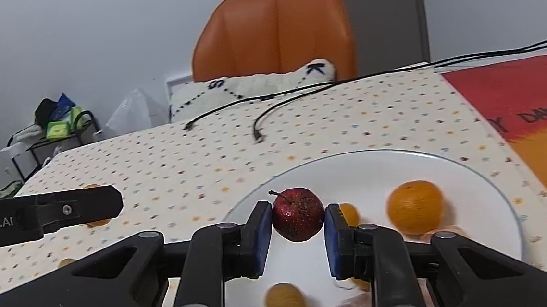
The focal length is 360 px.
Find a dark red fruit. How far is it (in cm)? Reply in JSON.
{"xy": [299, 220], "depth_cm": 12.9}
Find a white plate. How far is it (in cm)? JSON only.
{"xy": [387, 158], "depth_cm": 29.3}
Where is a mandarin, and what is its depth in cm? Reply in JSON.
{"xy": [416, 208], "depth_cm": 23.0}
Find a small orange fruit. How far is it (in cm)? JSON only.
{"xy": [284, 297], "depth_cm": 19.8}
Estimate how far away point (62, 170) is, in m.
0.510
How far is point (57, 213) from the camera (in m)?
0.127
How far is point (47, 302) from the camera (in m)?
0.049
